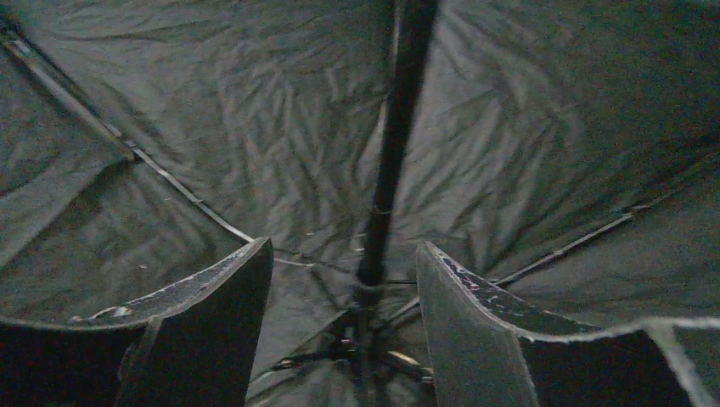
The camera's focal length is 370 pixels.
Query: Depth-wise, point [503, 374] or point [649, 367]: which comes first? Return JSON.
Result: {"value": "point [649, 367]"}
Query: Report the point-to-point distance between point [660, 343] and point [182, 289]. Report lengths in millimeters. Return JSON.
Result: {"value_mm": 96}
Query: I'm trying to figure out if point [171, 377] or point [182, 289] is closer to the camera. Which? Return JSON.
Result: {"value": "point [171, 377]"}
